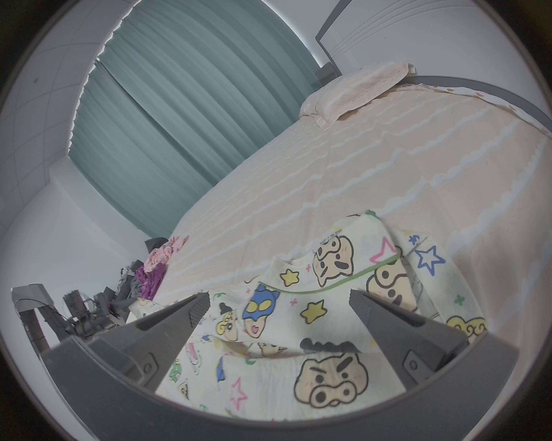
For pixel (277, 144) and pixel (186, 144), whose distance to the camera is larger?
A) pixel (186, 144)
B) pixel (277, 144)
A
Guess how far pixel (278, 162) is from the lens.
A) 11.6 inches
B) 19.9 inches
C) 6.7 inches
B
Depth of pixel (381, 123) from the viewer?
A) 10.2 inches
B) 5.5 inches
A
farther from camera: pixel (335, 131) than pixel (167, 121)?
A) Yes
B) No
B
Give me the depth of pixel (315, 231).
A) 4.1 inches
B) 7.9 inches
B
